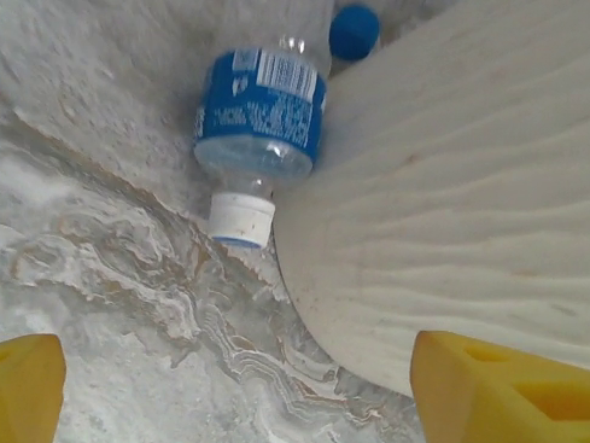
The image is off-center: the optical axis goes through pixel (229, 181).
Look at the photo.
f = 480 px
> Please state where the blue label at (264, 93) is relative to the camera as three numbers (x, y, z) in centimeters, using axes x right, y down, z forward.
(1.6, -4.0, 21.6)
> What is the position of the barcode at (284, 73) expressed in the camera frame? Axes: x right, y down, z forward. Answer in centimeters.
(2.6, -5.1, 22.0)
